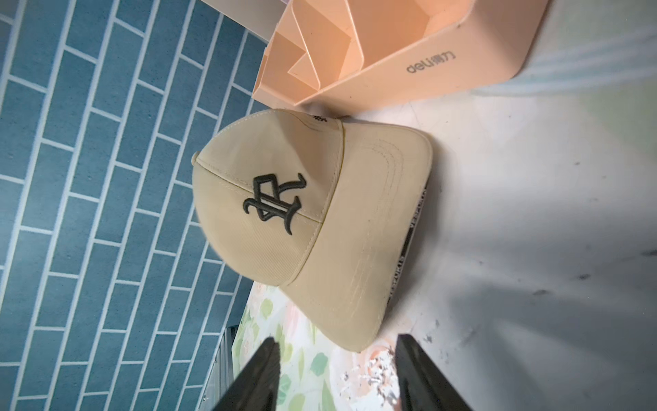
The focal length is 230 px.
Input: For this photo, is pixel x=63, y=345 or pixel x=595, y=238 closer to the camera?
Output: The nearer one is pixel x=595, y=238.
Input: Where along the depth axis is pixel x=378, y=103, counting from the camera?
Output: I'd say 7.8 inches.
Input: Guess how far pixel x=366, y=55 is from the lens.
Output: About 6.2 inches.
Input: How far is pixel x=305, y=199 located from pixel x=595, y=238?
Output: Close to 6.0 inches.
